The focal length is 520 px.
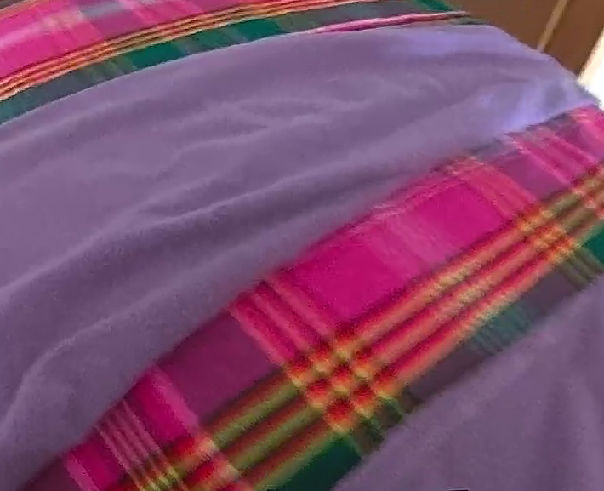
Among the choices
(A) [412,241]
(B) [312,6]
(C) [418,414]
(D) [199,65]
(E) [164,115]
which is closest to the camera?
(C) [418,414]

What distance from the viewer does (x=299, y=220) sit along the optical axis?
19.7 cm

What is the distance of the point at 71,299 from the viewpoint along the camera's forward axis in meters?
0.16

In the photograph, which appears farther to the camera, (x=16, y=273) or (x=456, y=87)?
(x=456, y=87)

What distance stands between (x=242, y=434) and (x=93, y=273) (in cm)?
7.2

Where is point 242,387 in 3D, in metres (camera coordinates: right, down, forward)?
(-0.019, 0.045, 0.163)

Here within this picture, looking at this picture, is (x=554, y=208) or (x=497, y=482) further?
(x=554, y=208)

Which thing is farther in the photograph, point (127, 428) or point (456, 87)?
point (456, 87)

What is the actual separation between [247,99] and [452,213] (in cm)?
11.9

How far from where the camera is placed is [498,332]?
0.19 meters

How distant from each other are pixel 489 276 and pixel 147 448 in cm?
15.0

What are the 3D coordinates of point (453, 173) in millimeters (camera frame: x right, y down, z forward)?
(74, -38, 254)

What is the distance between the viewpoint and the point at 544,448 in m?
0.15

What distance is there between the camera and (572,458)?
146 millimetres

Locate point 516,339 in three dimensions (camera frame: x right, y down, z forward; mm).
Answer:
(83, 34, 189)

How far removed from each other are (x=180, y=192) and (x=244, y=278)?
0.150 ft

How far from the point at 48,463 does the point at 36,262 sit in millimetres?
78

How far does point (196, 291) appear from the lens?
17.1 centimetres

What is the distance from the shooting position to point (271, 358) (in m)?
0.17

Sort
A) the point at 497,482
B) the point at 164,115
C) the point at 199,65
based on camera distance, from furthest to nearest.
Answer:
the point at 199,65 > the point at 164,115 > the point at 497,482

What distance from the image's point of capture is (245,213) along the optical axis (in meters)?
0.19

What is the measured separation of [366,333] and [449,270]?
5.0cm

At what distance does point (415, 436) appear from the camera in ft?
0.49
